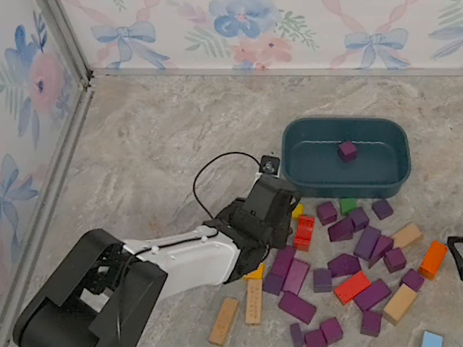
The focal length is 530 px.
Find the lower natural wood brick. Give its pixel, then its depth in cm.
(401, 302), 87.4 cm
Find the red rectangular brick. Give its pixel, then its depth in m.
(347, 291), 0.899 m
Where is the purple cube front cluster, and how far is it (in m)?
(332, 329), 0.843 m
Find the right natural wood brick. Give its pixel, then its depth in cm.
(410, 234), 96.3 cm
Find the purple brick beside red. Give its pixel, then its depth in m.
(368, 299), 0.895 m
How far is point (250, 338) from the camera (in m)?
0.86
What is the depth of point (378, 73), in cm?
124.7
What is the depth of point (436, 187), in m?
1.04
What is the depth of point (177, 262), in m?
0.54
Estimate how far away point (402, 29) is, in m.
1.18
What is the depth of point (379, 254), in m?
0.93
